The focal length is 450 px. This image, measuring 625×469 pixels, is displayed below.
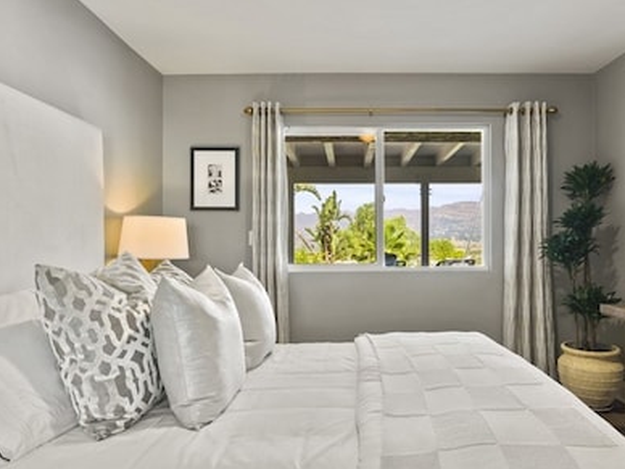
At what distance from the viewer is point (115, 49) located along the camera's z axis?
10.5 feet

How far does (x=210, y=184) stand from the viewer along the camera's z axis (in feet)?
13.0

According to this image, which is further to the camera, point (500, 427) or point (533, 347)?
point (533, 347)

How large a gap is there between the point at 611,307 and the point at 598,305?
1.56 ft

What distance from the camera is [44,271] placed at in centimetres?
152

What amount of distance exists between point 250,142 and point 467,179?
6.26 feet

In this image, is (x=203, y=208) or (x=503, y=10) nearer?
(x=503, y=10)

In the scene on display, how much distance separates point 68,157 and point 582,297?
11.2 feet

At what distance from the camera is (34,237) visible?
2.24 meters

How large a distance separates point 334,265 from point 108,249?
1730mm

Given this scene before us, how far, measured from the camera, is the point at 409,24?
288cm

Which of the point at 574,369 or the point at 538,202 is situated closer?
the point at 574,369

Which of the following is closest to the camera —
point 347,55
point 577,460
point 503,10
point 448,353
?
point 577,460

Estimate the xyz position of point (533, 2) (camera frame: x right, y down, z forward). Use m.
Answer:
(1.30, -1.36, 2.55)

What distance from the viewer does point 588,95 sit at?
3.66 meters

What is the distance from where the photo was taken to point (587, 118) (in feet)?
12.0

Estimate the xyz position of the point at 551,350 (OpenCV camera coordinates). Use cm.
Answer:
(195, 94, 351)

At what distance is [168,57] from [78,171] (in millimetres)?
1411

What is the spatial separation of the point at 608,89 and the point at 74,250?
13.0 ft

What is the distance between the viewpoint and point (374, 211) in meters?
3.95

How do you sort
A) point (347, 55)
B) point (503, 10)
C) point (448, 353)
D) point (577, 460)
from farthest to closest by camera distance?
point (347, 55) > point (503, 10) > point (448, 353) > point (577, 460)

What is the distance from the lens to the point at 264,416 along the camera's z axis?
1.55m

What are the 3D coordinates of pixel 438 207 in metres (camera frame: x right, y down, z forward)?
(1.13, -0.24, 3.92)
